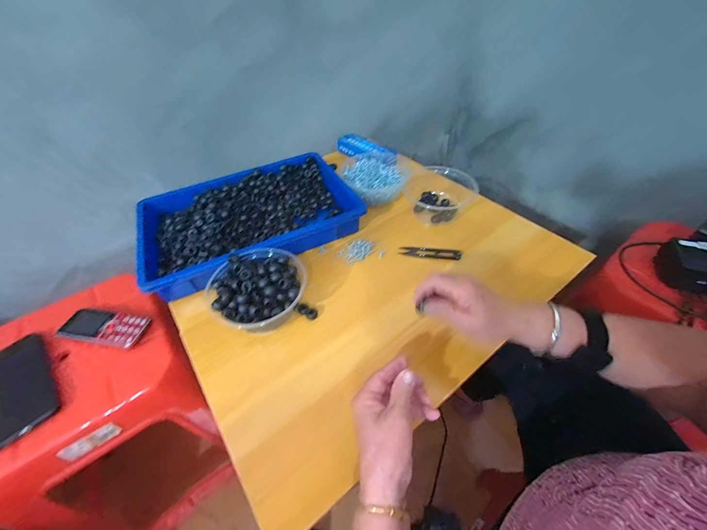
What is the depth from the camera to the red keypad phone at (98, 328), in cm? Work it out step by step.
Edge pixels: (66, 321), (145, 334)
Physical size parallel to the image plane: about 12.4 cm
Size in pixels = sqrt((145 - 66)^2 + (334 - 321)^2) = 80 px
Focal length: about 300 px
Depth = focal length * physical size / size in pixels = 300 * 12.4 / 80 = 46.5 cm
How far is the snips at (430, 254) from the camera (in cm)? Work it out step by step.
Edge pixels: (399, 251), (462, 255)
Physical size parallel to the image plane: about 10.7 cm
Size in pixels = sqrt((462 - 399)^2 + (255 - 251)^2) = 63 px
Depth = focal length * physical size / size in pixels = 300 * 10.7 / 63 = 51.0 cm
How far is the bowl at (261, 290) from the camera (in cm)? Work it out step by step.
Edge pixels: (204, 290), (304, 290)
Physical size parallel to the image plane: about 14.4 cm
Size in pixels = 304 - 204 = 100 px
Depth = focal length * physical size / size in pixels = 300 * 14.4 / 100 = 43.2 cm
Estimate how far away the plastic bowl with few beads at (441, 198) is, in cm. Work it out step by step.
Edge pixels: (403, 192), (479, 192)
Physical size parallel to the image plane: about 14.7 cm
Size in pixels = 479 - 403 = 76 px
Depth = focal length * physical size / size in pixels = 300 * 14.7 / 76 = 58.0 cm
